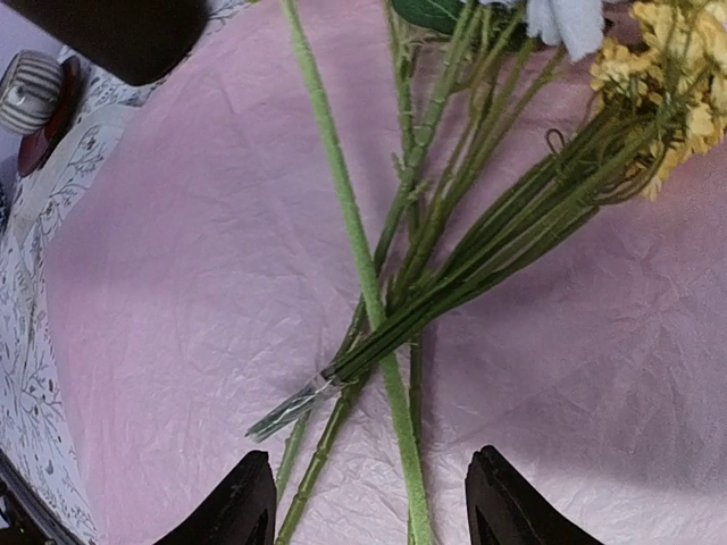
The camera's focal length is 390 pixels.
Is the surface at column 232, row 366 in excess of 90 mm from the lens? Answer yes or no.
Yes
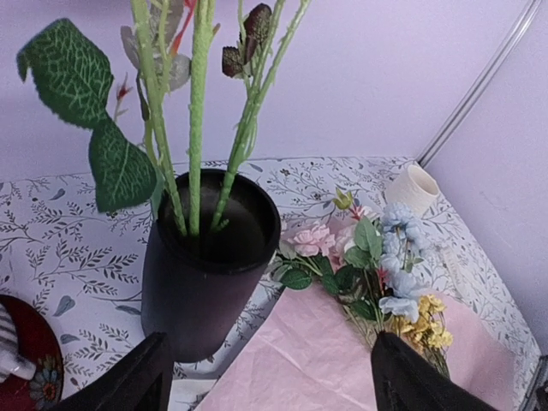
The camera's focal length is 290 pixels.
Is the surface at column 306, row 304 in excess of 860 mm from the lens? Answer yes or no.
No
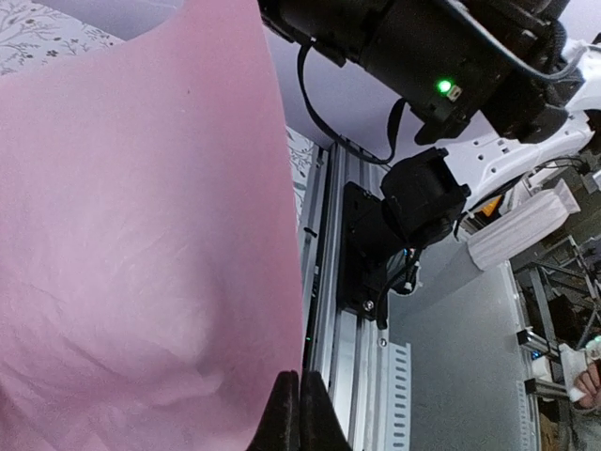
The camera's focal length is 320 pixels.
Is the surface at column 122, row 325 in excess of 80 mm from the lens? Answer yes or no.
Yes
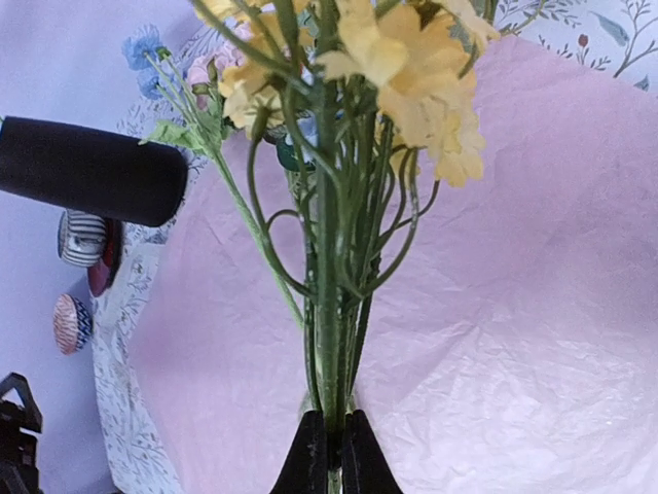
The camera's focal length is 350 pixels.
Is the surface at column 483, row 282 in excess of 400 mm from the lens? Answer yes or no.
No
